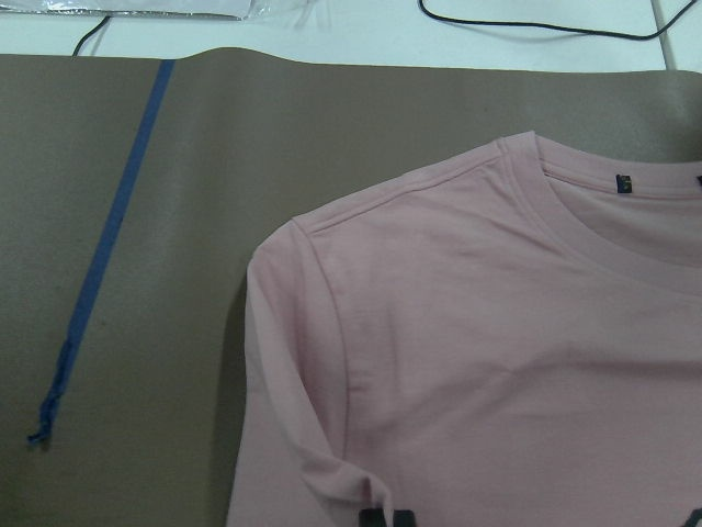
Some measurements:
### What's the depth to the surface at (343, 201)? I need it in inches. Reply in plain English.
Relative to the camera, the surface at (343, 201) sits at a depth of 11.6in.

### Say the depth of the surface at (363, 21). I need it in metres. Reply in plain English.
The distance between the lens and the surface at (363, 21) is 0.512m.

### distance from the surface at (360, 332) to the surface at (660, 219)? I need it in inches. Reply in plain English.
The surface at (360, 332) and the surface at (660, 219) sit about 7.0in from each other.

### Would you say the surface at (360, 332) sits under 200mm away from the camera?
No.

